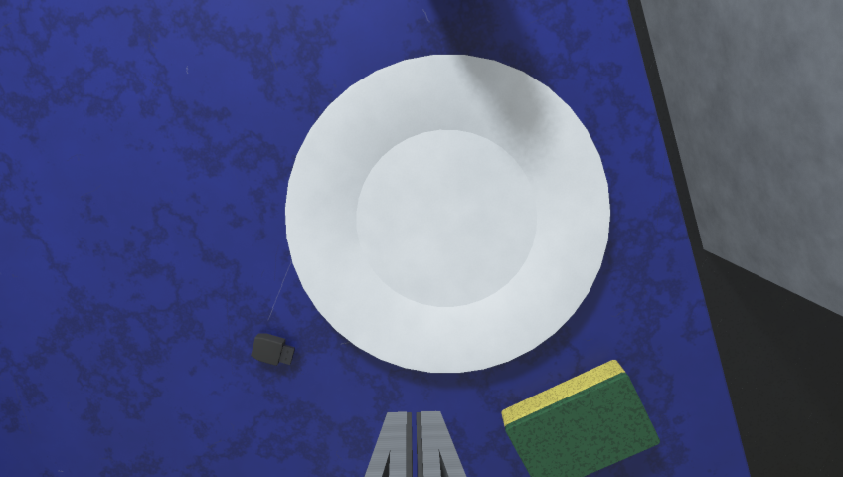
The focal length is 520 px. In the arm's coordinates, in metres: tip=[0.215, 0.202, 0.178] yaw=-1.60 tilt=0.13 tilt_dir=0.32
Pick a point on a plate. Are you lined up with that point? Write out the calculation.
Plate: at (447, 214)
Going straight down, the gripper lands at: (426, 226)
Offset right in the image ≈ 0.016 m
Offset up in the image ≈ 0.008 m
Image right, in the arm's axes = (cos(yaw), sin(yaw)) = (cos(-1.60), sin(-1.60)) = (-0.029, -1.000)
Image up, in the arm's axes = (-sin(yaw), cos(yaw)) = (1.000, -0.029)
Move = offset right * image right + offset up * image up = 0.016 * (-0.029, -1.000) + 0.008 * (1.000, -0.029) = (0.008, -0.016) m
Target = tip + move = (0.215, 0.202) + (0.008, -0.016) = (0.223, 0.186) m
Distance to move = sqrt(0.008^2 + (-0.016)^2) = 0.018 m
Lined up (within 0.02 m)? 0.018 < 0.02, so yes
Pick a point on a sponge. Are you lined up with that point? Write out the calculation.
Sponge: at (581, 424)
Going straight down, the gripper lands at: (426, 226)
Offset right in the image ≈ 0.112 m
Offset up in the image ≈ -0.145 m
Image right, in the arm's axes = (cos(yaw), sin(yaw)) = (cos(-1.60), sin(-1.60)) = (-0.029, -1.000)
Image up, in the arm's axes = (-sin(yaw), cos(yaw)) = (1.000, -0.029)
Move = offset right * image right + offset up * image up = 0.112 * (-0.029, -1.000) + (-0.145) * (1.000, -0.029) = (-0.148, -0.108) m
Target = tip + move = (0.215, 0.202) + (-0.148, -0.108) = (0.067, 0.094) m
Distance to move = sqrt((-0.148)^2 + (-0.108)^2) = 0.183 m
Lined up (within 0.02 m)? 0.183 >= 0.02, so no
